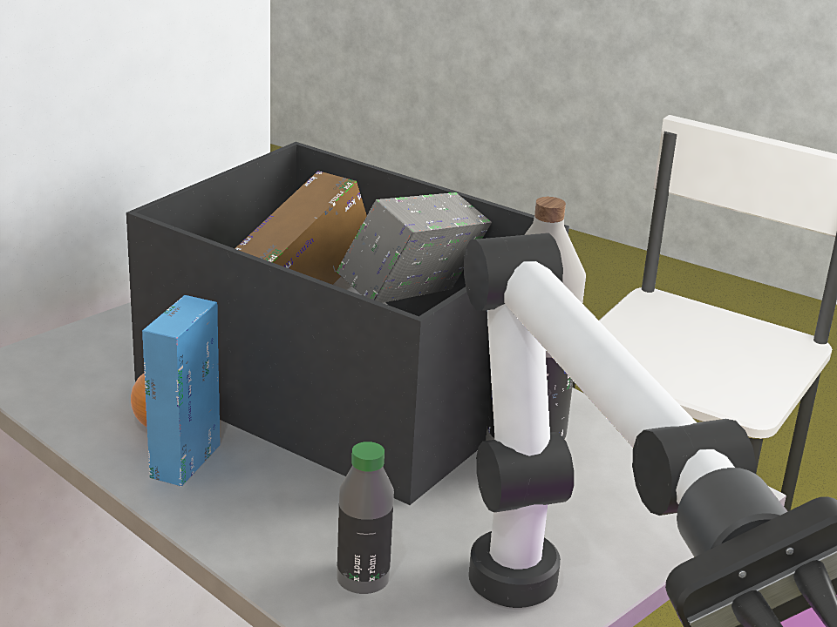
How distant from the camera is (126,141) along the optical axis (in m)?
1.77

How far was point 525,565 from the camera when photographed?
128.6cm

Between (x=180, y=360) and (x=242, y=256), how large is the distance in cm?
13.8

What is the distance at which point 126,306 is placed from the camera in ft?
5.86

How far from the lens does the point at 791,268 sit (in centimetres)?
398.6

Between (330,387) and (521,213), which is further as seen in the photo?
(521,213)

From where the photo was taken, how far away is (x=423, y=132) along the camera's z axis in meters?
4.50

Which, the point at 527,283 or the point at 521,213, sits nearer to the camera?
the point at 527,283

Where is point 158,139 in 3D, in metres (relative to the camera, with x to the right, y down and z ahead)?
(-0.347, -0.232, 1.810)

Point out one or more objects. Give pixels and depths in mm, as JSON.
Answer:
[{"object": "bottle", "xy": [365, 522], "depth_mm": 1257}]

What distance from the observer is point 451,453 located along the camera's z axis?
4.829 ft

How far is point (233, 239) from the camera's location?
5.518 feet

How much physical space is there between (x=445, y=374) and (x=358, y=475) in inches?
7.66

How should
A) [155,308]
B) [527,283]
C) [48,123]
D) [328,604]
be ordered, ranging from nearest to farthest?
[527,283], [328,604], [155,308], [48,123]

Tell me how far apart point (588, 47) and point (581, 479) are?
2776 millimetres

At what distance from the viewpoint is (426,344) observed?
1349mm

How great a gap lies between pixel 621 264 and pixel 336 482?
2.77 m

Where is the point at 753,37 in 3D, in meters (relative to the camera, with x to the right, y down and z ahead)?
(0.935, -0.772, 3.783)
